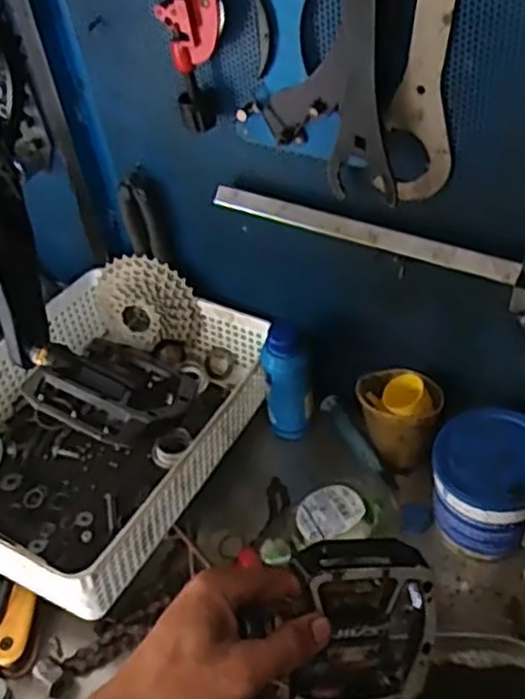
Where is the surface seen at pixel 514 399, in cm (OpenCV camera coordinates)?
(23.5, 4.6, 68.2)

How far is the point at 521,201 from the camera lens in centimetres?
53.1

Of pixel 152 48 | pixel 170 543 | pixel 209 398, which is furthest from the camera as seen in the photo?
pixel 209 398

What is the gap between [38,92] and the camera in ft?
2.364

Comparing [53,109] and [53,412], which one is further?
[53,109]

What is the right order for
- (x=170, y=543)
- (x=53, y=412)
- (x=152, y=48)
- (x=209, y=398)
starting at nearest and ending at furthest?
(x=53, y=412), (x=152, y=48), (x=170, y=543), (x=209, y=398)

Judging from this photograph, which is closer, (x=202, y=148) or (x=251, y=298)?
(x=202, y=148)

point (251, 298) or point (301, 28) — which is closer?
point (301, 28)

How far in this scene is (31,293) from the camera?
0.500 meters

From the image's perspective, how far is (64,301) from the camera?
2.672ft

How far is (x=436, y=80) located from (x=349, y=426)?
37.5 cm

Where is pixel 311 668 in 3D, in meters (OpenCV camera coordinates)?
(0.030, 0.193, 0.451)

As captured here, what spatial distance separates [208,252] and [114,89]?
180 millimetres

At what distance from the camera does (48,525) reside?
0.691 metres

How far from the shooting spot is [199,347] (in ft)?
2.731

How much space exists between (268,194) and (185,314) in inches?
7.54

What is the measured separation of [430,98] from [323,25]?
93 mm

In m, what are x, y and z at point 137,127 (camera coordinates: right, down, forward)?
(-0.120, -0.212, 0.705)

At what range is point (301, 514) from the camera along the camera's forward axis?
2.219 ft

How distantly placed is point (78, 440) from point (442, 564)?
0.371 m

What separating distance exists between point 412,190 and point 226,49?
18.7 centimetres

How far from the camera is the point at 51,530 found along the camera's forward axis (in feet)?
2.259

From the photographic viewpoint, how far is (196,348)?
0.835 metres
